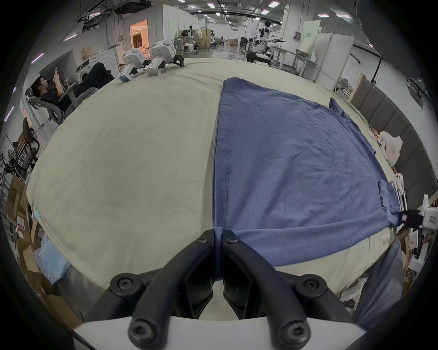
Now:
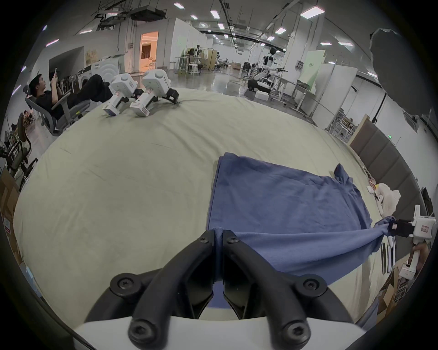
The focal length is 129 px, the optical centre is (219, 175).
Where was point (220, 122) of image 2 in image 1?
[222, 71]
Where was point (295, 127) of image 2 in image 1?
[290, 78]
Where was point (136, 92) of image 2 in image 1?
[145, 62]
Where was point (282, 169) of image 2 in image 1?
[276, 91]
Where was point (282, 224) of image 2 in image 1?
[279, 113]
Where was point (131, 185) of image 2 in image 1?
[157, 99]
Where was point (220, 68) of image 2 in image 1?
[217, 45]
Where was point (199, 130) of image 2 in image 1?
[205, 75]
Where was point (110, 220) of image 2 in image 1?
[140, 116]
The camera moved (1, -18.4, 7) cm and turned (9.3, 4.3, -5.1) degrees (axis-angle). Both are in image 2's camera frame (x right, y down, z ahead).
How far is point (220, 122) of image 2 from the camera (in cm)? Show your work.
In image 1: (222, 71)
Lens distortion: too large to triangulate
Estimated depth: about 44.9 cm
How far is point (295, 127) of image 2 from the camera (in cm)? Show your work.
In image 1: (290, 78)
Lens distortion: too large to triangulate
Estimated depth: about 61.2 cm
